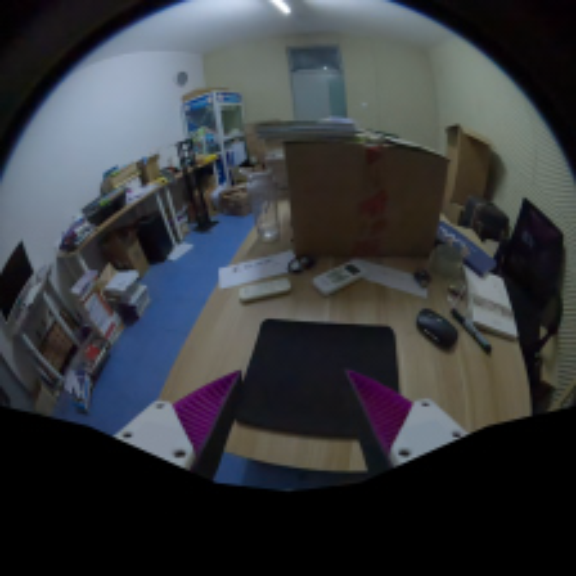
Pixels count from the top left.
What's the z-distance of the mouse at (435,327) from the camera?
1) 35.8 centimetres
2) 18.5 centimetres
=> 1
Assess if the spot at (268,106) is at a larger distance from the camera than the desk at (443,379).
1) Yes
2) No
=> 1
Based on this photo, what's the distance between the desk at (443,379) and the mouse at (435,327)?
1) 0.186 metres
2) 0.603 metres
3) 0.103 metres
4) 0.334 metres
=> 3
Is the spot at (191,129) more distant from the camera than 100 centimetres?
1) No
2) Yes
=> 2
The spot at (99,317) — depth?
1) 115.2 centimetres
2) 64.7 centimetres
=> 1
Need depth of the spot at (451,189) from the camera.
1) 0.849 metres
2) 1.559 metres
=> 2
